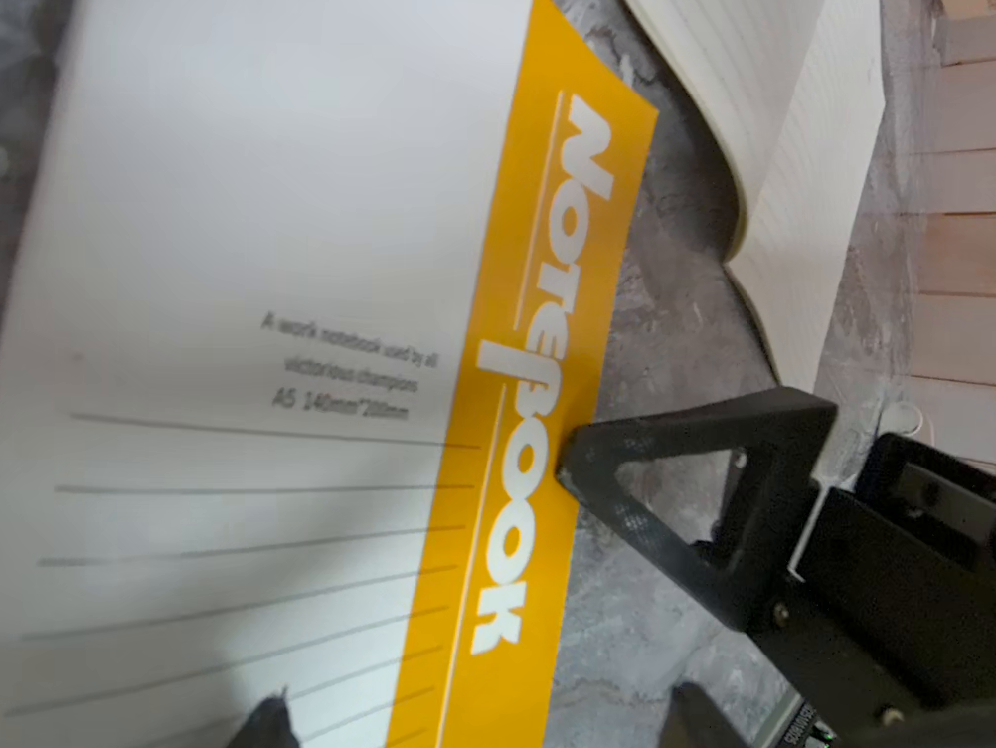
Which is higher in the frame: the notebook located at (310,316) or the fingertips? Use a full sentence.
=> The notebook located at (310,316) is higher in the frame.
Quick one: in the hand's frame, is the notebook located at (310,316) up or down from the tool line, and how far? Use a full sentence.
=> Relative to where the jaws point in the wrist view, the notebook located at (310,316) is 4.3cm up.
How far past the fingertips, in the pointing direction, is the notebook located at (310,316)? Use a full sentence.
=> The approach-axis offset between the TCP and the notebook located at (310,316) is 3.3cm.
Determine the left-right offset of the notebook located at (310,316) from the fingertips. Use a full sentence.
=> Lining my fingers up with the notebook located at (310,316) takes a sideways move of 2.7cm to the left.
